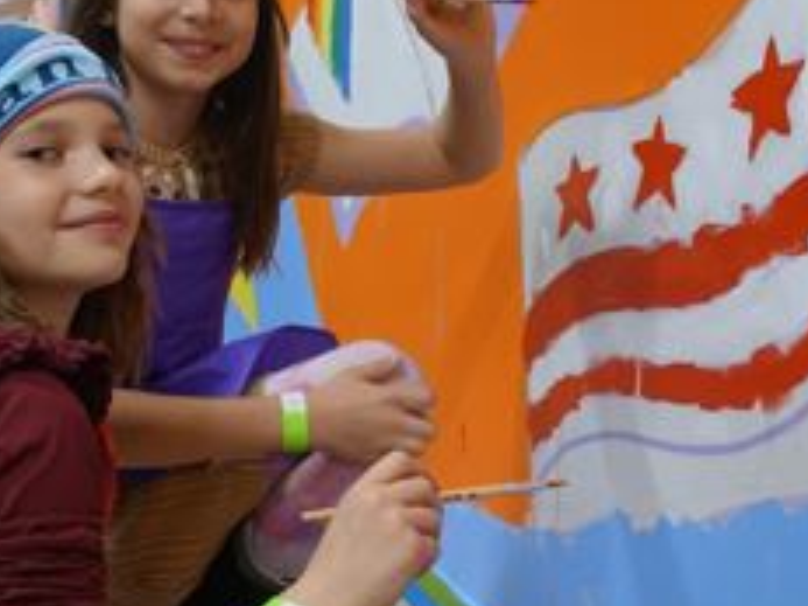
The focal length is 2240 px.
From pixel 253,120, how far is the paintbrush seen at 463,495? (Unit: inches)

Approximately 24.0in.

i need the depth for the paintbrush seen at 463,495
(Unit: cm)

185.5cm from the camera.

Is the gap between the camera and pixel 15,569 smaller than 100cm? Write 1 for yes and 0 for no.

0

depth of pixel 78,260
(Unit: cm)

170.5cm.

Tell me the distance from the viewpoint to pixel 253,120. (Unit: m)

Its depth is about 2.333m.

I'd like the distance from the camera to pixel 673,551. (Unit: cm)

It's roughly 204.1cm from the lens.

